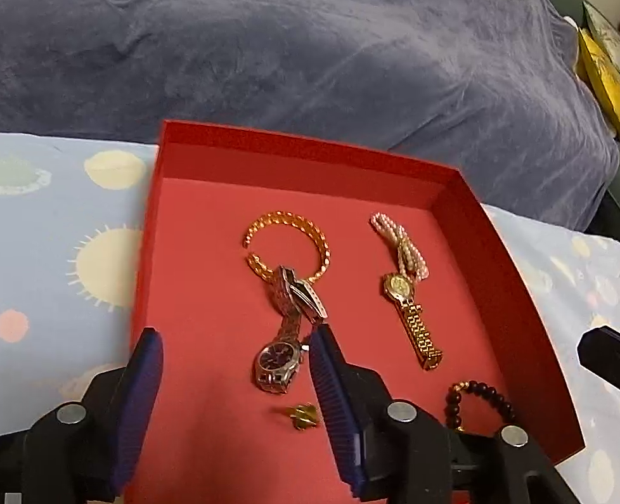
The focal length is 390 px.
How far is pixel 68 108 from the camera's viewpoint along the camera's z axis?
24.61 inches

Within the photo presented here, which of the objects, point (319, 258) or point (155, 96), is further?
point (155, 96)

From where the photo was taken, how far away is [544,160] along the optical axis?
88.7 cm

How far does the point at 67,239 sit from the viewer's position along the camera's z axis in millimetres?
206

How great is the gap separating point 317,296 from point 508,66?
3.368 ft

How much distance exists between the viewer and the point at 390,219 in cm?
30.4

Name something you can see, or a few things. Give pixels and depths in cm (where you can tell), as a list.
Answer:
- silver watch (277, 366): 19.3 cm
- gold watch (410, 315): 25.2 cm
- red tray (171, 145)
- dark bead bracelet (482, 400)
- pearl bracelet (399, 239)
- gold chain bangle (286, 239)

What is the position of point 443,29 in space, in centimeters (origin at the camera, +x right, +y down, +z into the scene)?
(39.3, -59.4, 91.3)

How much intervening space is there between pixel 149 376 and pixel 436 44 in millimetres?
975

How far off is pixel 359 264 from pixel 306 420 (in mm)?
122

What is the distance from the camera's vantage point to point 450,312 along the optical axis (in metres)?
0.27

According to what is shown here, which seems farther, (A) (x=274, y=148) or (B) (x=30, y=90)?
(B) (x=30, y=90)

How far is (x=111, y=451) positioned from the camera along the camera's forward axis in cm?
6.4

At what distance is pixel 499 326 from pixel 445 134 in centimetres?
64.4

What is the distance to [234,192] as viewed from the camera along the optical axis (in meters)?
0.28

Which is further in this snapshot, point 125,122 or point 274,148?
point 125,122

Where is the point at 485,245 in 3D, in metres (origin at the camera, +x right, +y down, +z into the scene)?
(0.136, -0.005, 0.281)

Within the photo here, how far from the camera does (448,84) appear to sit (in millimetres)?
756
